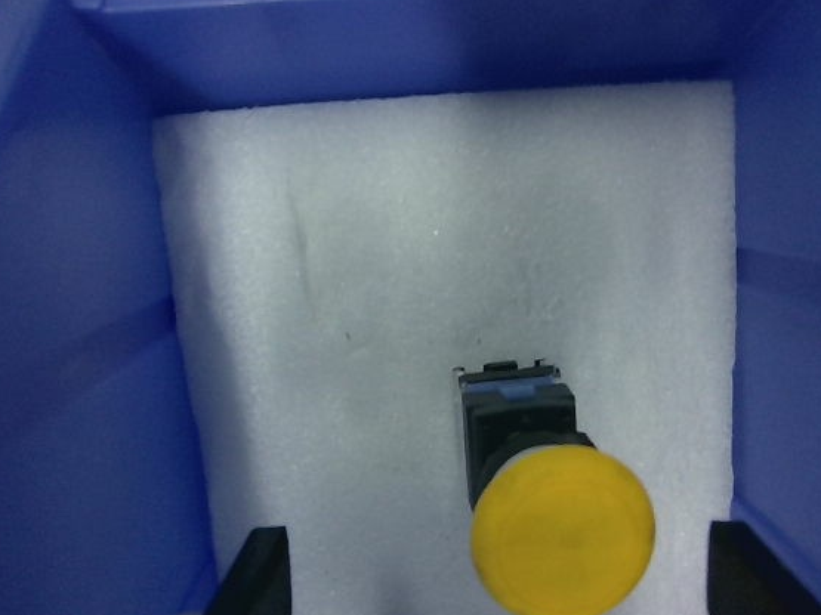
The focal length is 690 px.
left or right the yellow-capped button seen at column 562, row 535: right
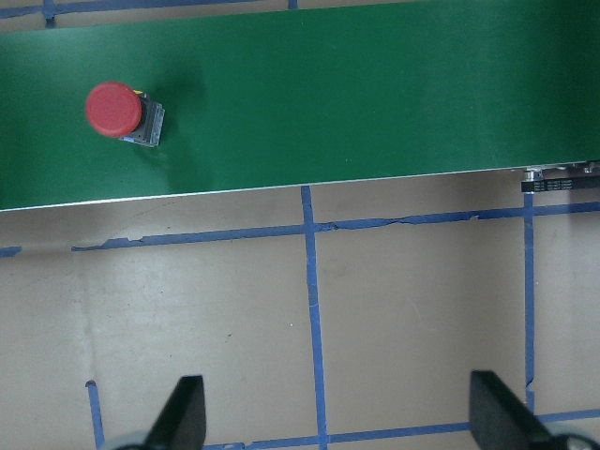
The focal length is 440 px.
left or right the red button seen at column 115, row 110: left
